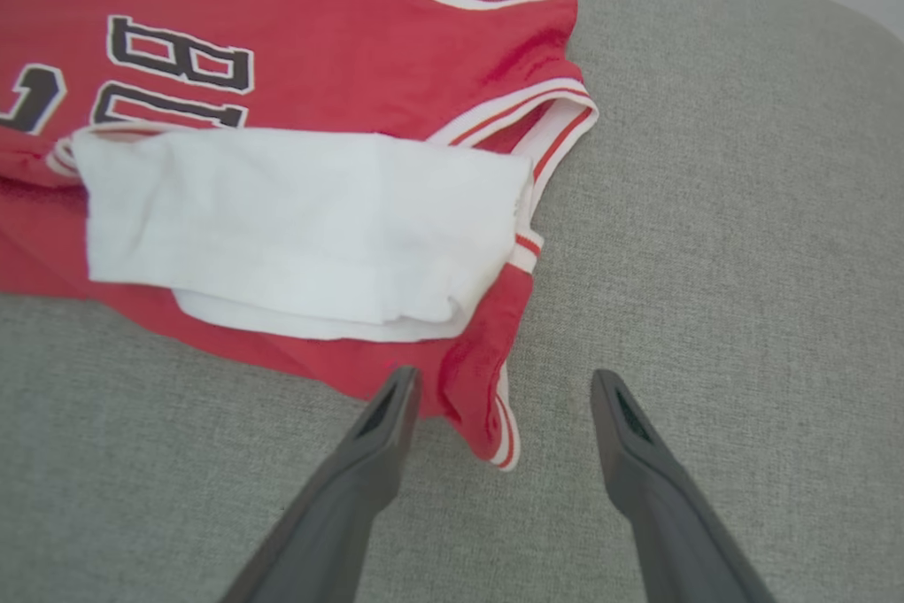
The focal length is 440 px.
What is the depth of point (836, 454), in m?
0.172
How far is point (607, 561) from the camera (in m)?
0.149
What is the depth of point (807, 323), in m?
0.188
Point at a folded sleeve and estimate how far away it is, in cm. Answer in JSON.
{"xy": [297, 220], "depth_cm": 12.2}
